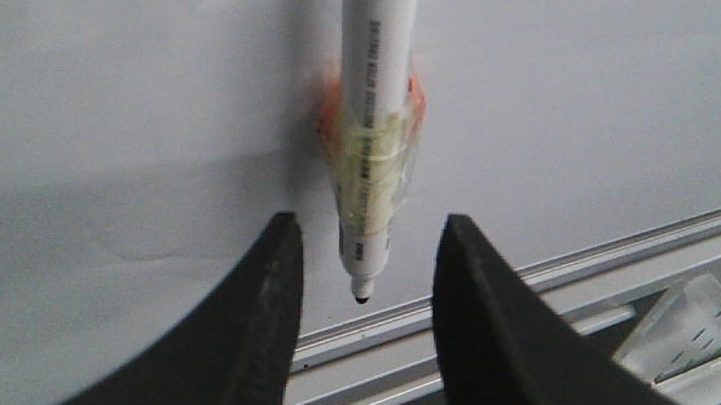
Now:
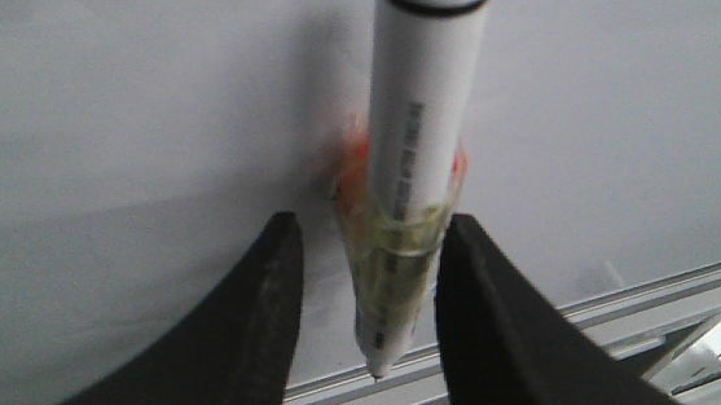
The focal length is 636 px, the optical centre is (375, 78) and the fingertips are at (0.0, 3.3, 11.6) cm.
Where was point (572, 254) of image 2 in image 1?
[527, 208]
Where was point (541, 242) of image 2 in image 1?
[498, 194]
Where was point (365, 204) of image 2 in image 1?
[341, 122]
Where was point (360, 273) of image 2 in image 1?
[341, 189]
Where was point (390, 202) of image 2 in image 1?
[360, 112]
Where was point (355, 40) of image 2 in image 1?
out of view
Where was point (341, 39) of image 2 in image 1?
out of view
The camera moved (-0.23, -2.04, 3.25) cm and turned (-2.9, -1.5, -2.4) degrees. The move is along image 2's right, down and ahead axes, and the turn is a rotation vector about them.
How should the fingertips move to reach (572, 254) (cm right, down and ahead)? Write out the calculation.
In image 1: (527, 208)
Lens distortion: small
Corrected for the turn = (527, 208) rotated by (2.9, 1.5, 2.4) degrees = (538, 182)
Shift in y = 182 - 254 = -72 px
Pixels from centre = 182 - 78 = 104 px
Depth = (focal length × move down - pixels from centre × move ahead) / shift = (636 × (-2.04) - 104 × 3.25) / (-72) = (-1297.44 - 338) / (-72) = -1635.44 / (-72) = 22.7 cm
Right of the camera = (x - centre x) × depth / focal length = (572 - 375) × 22.7 / 636 = 7.0 cm
Down from the camera = (y - centre y) × depth / focal length = (254 - 78) × 22.7 / 636 = 6.3 cm
From the fingertips = (right, down, depth) - fingertips = (7.0, 6.3, 22.7) - (0.0, 3.3, 11.6) = (7.0, 3.0, 11.1) cm
Would closing now pinch that exact spot? no
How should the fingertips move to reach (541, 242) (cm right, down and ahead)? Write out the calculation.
In image 1: (498, 194)
Lens distortion: small
Corrected for the turn = (498, 194) rotated by (2.9, 1.5, 2.4) degrees = (510, 167)
Shift in y = 167 - 242 = -75 px
Pixels from centre = 167 - 78 = 89 px
Depth = (focal length × move down - pixels from centre × move ahead) / shift = (636 × (-2.04) - 89 × 3.25) / (-75) = (-1297.44 - 289.25) / (-75) = -1586.69 / (-75) = 21.2 cm
Right of the camera = (x - centre x) × depth / focal length = (541 - 375) × 21.2 / 636 = 5.5 cm
Down from the camera = (y - centre y) × depth / focal length = (242 - 78) × 21.2 / 636 = 5.5 cm
From the fingertips = (right, down, depth) - fingertips = (5.5, 5.5, 21.2) - (0.0, 3.3, 11.6) = (5.5, 2.2, 9.6) cm
Would closing now pinch that exact spot? no
